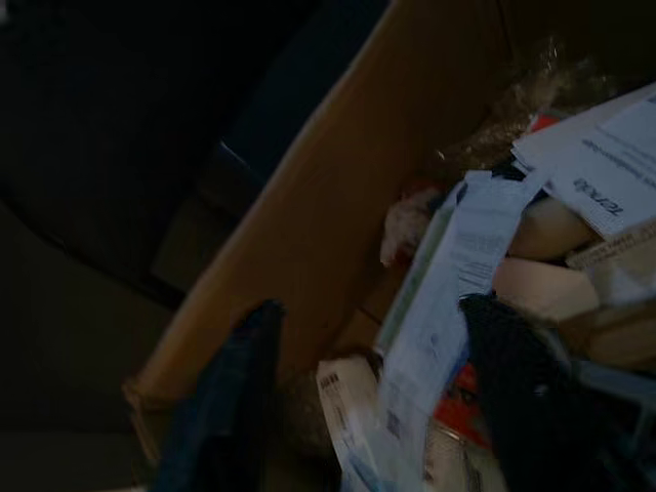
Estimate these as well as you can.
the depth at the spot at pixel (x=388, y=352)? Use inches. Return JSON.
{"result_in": 10.6}
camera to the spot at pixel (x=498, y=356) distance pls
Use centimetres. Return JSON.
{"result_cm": 8.8}
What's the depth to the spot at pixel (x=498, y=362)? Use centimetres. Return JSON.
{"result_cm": 8.7}
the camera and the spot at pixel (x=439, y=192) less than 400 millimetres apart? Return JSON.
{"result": true}
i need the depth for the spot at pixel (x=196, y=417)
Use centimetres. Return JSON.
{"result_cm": 7.0}
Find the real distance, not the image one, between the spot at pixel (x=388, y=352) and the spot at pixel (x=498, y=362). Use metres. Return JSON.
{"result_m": 0.188}
